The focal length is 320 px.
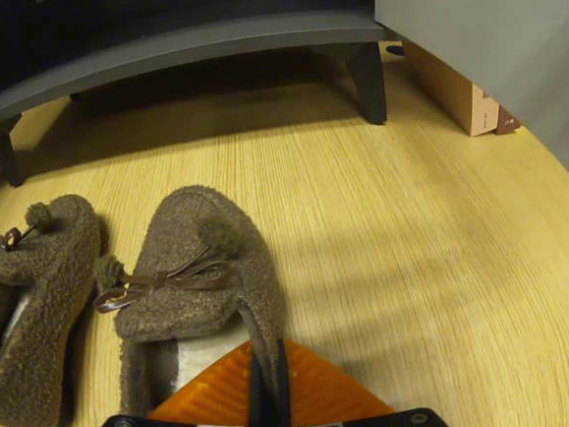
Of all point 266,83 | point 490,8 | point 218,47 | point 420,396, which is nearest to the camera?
point 490,8

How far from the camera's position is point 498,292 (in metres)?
0.190

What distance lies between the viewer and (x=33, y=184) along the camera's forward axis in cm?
30.7

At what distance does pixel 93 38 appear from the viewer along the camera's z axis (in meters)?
0.296

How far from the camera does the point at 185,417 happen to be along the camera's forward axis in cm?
7.8

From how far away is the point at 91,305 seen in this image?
0.198 m

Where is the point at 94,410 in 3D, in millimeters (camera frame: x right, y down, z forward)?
(-125, 158, 145)

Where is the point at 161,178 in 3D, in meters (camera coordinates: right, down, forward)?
(-0.121, -0.038, 0.292)

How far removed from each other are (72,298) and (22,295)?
2.16 inches

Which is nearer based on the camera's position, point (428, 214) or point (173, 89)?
point (428, 214)

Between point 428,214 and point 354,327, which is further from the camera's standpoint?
point 428,214

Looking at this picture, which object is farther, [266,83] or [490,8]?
[266,83]

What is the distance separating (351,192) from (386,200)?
0.103 ft

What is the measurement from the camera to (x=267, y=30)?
0.215 metres

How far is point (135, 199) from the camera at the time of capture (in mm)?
275

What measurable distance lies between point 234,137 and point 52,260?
0.229m

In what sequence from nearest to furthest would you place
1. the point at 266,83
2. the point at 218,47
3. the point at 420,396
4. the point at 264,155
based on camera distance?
the point at 420,396
the point at 218,47
the point at 264,155
the point at 266,83

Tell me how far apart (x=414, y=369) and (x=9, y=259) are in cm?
27.0

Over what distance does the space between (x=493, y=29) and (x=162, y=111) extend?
0.386 metres

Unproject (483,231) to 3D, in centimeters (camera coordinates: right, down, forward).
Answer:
(16.7, 1.9, 22.6)

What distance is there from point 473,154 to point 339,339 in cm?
24.9

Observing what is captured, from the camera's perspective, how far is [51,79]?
0.703 feet

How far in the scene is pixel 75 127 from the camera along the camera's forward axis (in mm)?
383
